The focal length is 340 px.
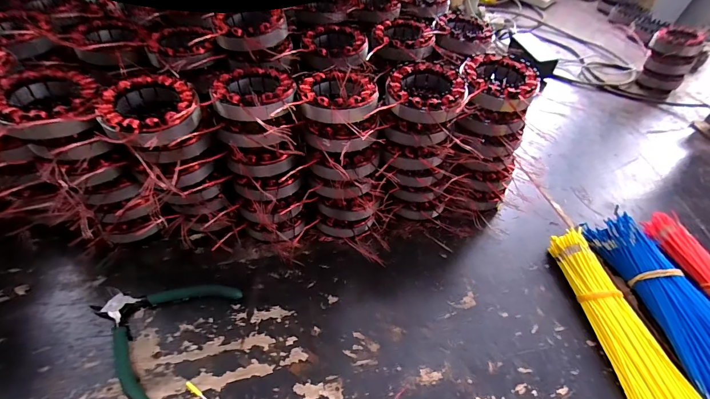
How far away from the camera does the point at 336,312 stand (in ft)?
1.253

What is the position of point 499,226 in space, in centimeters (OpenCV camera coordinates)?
(20.6, 3.9, 48.2)

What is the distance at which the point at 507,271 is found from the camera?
1.425 feet

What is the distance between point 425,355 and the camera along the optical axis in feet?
1.159

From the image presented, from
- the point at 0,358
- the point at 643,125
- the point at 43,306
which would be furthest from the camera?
the point at 643,125

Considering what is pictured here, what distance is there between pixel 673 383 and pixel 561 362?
9.5cm

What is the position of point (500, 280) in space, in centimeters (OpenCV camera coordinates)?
(18.2, 10.1, 42.3)

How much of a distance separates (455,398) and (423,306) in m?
0.097

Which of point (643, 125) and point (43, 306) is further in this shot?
point (643, 125)

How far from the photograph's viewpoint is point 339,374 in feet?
1.097

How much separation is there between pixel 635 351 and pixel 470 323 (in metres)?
0.161

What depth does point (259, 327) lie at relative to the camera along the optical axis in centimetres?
36.5

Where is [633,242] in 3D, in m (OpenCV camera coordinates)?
(0.347, 0.053, 0.420)

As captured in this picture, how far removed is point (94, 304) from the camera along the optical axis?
369 millimetres

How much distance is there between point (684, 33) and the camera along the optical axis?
2.369 feet

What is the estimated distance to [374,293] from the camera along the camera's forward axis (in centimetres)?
40.1

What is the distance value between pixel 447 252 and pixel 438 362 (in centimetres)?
14.5

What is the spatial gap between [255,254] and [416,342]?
221 millimetres

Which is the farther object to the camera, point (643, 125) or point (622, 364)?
point (643, 125)

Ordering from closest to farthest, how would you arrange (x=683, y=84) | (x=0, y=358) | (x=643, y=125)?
(x=0, y=358)
(x=643, y=125)
(x=683, y=84)

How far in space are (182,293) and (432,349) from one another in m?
0.284

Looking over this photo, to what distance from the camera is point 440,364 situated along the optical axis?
348 mm

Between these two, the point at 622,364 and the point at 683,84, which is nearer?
the point at 622,364
